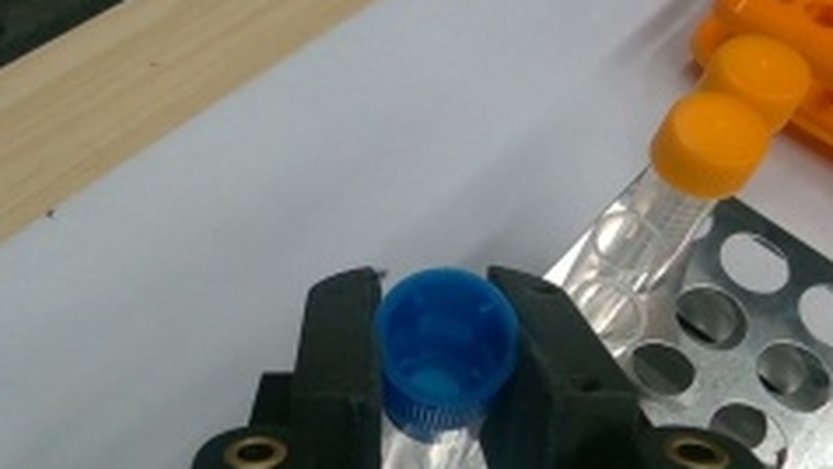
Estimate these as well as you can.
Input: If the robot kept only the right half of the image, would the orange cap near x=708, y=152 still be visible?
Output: yes
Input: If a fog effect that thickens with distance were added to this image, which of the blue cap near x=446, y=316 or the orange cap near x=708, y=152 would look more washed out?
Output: the orange cap
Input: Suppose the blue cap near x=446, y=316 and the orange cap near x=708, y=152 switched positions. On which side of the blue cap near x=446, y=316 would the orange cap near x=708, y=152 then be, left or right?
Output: left
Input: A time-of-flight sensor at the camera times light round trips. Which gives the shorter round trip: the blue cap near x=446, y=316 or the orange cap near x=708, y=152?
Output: the blue cap
